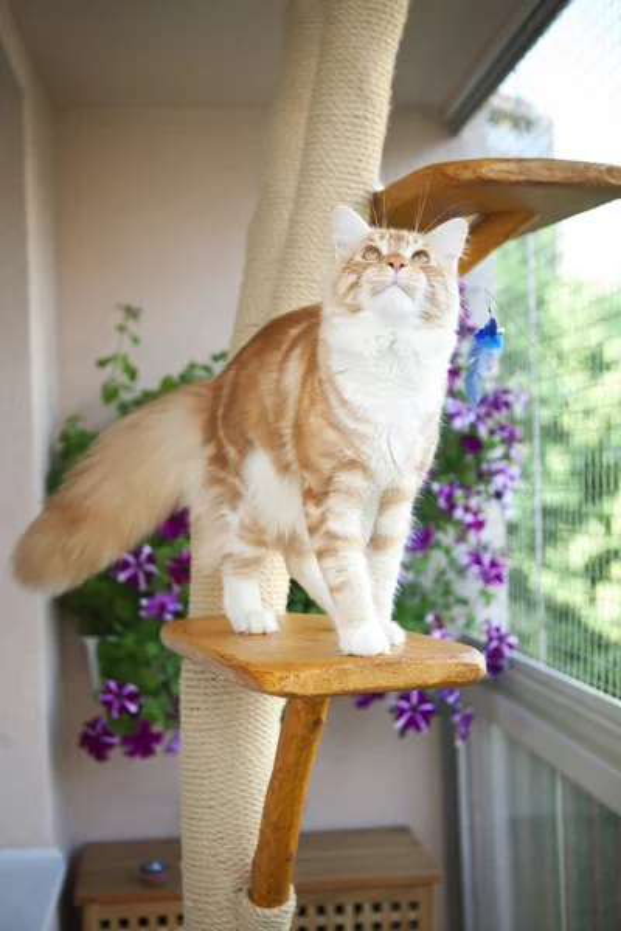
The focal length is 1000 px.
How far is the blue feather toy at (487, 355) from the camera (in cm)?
103.4
